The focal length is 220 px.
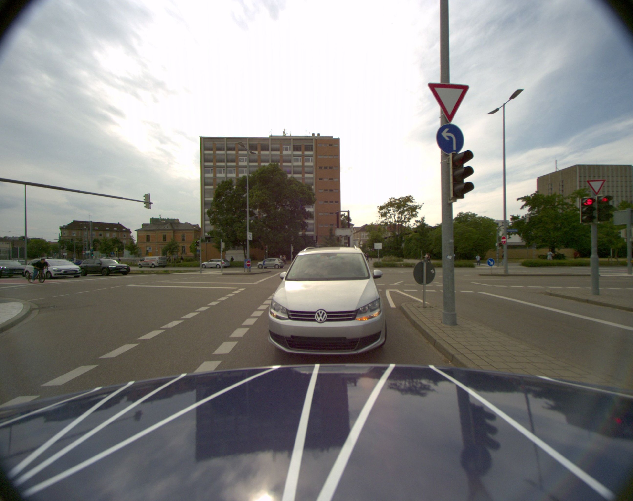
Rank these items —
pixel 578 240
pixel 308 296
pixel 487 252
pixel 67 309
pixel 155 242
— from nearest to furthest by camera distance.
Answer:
pixel 308 296 → pixel 67 309 → pixel 578 240 → pixel 487 252 → pixel 155 242

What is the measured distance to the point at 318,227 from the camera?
228ft

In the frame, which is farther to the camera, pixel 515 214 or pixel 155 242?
pixel 155 242

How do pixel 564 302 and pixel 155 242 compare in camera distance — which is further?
pixel 155 242

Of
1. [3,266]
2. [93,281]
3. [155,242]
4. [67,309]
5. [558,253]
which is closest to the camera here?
[67,309]

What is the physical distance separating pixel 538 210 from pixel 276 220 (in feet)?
152

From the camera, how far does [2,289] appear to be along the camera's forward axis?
1284cm

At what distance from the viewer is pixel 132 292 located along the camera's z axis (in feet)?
34.7

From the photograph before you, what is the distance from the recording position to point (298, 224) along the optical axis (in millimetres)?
44375

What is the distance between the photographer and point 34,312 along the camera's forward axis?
24.1 ft

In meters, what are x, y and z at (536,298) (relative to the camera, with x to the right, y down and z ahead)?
(7.73, 1.62, 7.87)

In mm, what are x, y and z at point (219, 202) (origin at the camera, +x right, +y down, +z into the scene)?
(-18467, -9547, 41885)

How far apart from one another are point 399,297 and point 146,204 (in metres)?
18.4

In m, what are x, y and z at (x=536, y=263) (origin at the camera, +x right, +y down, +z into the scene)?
(27.08, 1.31, 27.53)

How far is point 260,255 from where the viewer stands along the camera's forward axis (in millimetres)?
56272

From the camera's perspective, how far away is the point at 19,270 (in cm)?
2042

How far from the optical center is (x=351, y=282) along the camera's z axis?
492cm

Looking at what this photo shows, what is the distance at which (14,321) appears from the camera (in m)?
5.96

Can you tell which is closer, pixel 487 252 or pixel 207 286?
pixel 207 286

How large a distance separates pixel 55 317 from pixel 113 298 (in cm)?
274

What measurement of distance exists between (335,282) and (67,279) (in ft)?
80.2

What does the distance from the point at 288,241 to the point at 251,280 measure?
1141 inches

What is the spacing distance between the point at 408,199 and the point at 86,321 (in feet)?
192
